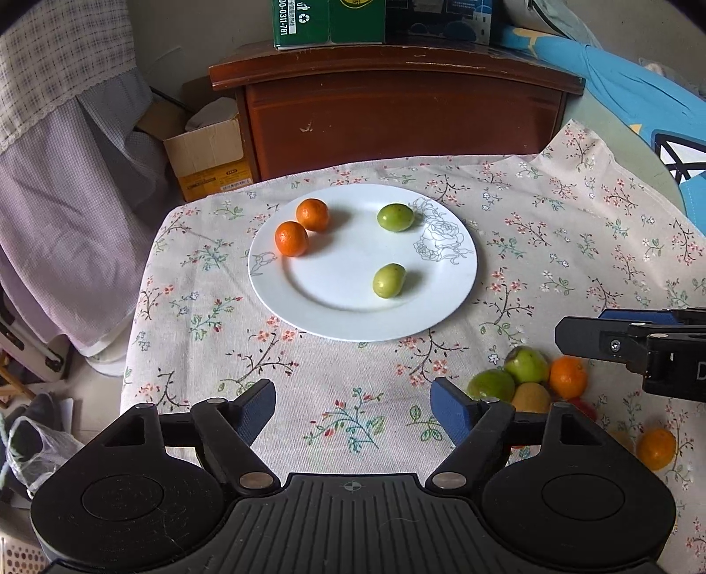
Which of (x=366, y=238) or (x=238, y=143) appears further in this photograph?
(x=238, y=143)

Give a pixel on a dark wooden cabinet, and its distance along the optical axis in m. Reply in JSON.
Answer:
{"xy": [397, 115], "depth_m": 0.352}

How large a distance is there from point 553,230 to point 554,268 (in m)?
0.067

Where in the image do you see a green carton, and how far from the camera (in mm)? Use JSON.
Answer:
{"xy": [326, 22], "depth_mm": 241}

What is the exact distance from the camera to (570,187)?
39.3 cm

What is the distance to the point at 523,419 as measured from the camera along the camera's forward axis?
8.7 centimetres

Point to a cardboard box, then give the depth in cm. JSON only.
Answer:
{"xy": [207, 154], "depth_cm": 44.5}

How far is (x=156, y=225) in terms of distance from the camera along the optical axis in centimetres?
48.4

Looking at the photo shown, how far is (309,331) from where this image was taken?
0.236 metres

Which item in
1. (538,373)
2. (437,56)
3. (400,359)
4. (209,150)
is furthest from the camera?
(209,150)

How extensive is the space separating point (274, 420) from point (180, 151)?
446 millimetres

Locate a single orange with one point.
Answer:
(656, 448)

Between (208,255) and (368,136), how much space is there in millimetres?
236

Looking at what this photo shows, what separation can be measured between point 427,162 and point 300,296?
10.66 inches

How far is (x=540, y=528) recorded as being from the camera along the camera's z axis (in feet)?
0.133

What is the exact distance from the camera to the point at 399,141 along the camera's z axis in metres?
0.383

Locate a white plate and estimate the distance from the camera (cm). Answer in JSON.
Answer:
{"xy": [335, 318], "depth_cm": 24.8}

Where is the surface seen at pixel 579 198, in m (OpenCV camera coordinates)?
(0.330, -0.156, 0.382)

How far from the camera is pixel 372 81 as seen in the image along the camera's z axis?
310 millimetres

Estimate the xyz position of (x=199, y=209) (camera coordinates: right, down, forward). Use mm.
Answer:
(-186, -115, 354)

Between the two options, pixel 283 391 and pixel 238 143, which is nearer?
pixel 283 391

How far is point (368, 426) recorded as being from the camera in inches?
8.01
